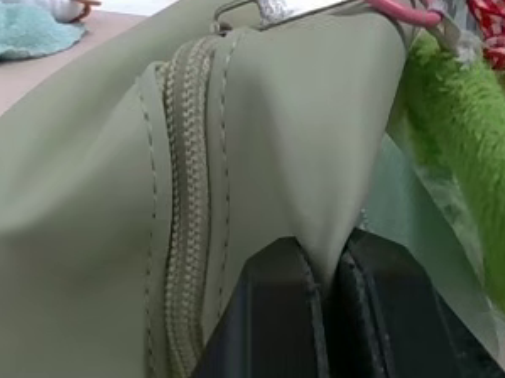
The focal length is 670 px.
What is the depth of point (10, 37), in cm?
57.5
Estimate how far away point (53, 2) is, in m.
0.623
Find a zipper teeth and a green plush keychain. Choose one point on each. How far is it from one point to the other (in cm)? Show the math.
Zipper teeth: pixel (183, 80), depth ≈ 10.7 cm
Green plush keychain: pixel (465, 130), depth ≈ 12.5 cm
Offset in the image plane ≈ 5.1 cm
Depth offset = 12.5 - 10.7 = 1.8 cm
Total distance = sqrt(offset in the image plane^2 + depth offset^2) = sqrt(5.1^2 + 1.8^2) = 5.4 cm
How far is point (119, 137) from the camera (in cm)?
10.6
